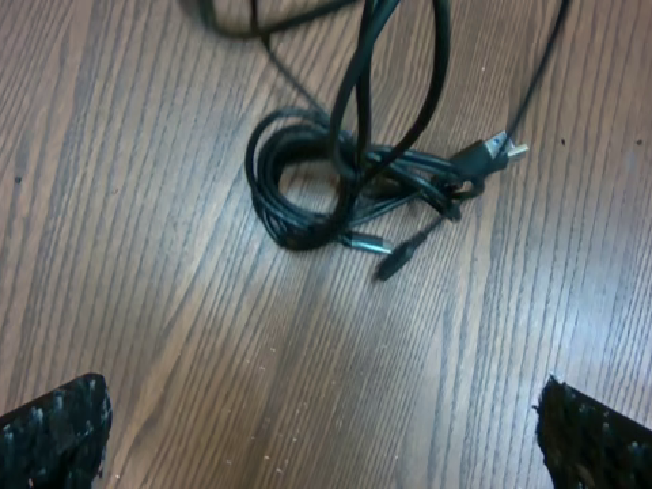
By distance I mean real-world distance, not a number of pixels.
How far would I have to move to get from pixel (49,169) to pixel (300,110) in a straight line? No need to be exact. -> 6 in
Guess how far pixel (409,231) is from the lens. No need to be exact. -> 11 in
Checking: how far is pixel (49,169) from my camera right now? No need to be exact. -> 11 in
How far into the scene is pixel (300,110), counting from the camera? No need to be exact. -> 11 in
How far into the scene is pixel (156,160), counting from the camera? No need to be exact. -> 11 in
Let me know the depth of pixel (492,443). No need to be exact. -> 11 in
